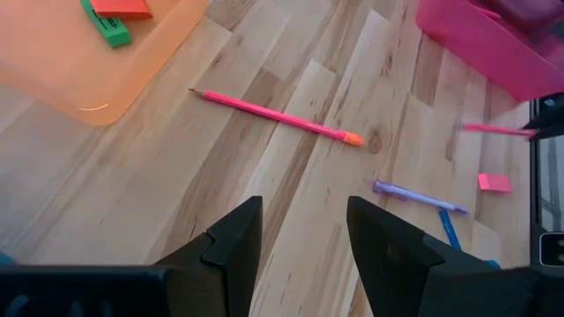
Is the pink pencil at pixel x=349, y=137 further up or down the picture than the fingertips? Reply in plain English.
The pink pencil at pixel x=349, y=137 is further up in the picture.
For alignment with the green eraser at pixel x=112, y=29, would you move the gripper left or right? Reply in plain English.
Horizontally, the green eraser at pixel x=112, y=29 is offset from the gripper to the left.
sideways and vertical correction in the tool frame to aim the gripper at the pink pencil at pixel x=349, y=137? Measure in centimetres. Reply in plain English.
In the end effector's frame, pointing the fingers straight at the pink pencil at pixel x=349, y=137 calls for a shift of 5.9 centimetres right and 2.5 centimetres down.
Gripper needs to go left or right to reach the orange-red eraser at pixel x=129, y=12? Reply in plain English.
To center on the orange-red eraser at pixel x=129, y=12, the arm must translate left.
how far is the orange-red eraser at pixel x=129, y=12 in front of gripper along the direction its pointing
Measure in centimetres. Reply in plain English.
Depth-wise, along the approach, the orange-red eraser at pixel x=129, y=12 lies in front of the fingers by 19.3 centimetres.
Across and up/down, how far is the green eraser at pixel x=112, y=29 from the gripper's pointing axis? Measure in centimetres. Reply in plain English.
The in-plane displacement from the gripper axis to the green eraser at pixel x=112, y=29 amounts to 16.3 centimetres left and 8.0 centimetres up.
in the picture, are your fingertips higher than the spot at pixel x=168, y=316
Yes.
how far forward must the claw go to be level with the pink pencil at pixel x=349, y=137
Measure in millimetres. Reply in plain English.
The gripper's remaining advance to be level with the pink pencil at pixel x=349, y=137 is 199 millimetres.
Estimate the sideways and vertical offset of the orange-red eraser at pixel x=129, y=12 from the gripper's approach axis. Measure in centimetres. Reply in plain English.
The in-plane displacement from the gripper axis to the orange-red eraser at pixel x=129, y=12 amounts to 15.2 centimetres left and 9.5 centimetres up.
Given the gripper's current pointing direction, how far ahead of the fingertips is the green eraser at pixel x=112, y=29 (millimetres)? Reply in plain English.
In the pointing direction, the distance still to close between the jaws and the green eraser at pixel x=112, y=29 is 179 millimetres.
